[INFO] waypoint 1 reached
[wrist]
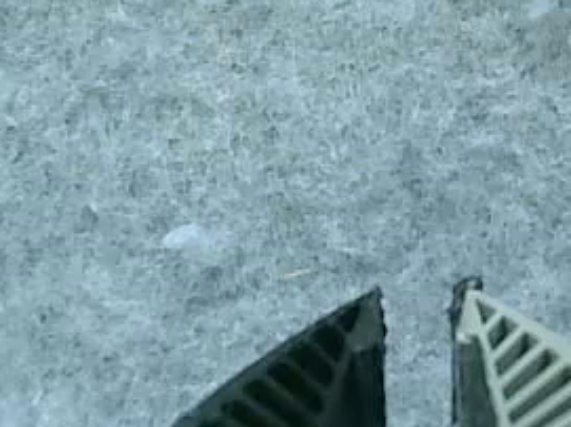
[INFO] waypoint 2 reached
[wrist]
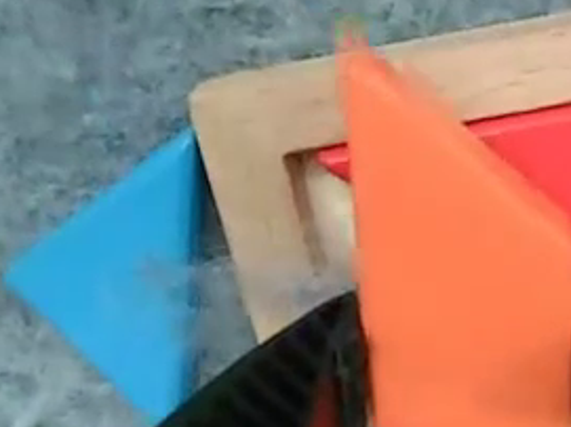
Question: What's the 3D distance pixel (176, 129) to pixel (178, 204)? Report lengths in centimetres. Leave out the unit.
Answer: 1.1

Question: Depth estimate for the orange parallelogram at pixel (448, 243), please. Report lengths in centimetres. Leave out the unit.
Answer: 11.3

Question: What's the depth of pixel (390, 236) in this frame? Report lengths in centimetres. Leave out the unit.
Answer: 11.5

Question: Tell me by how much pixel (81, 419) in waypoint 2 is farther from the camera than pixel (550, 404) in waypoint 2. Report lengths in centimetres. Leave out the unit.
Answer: 3.5

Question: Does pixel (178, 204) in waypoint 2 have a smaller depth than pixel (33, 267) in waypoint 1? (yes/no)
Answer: yes

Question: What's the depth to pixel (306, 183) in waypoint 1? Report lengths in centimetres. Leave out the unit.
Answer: 15.9

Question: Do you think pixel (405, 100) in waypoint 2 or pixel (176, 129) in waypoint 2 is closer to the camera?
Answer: pixel (405, 100) in waypoint 2

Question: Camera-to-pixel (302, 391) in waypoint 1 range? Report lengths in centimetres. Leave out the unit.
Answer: 11.3

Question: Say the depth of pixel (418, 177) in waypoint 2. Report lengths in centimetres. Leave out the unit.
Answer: 11.0

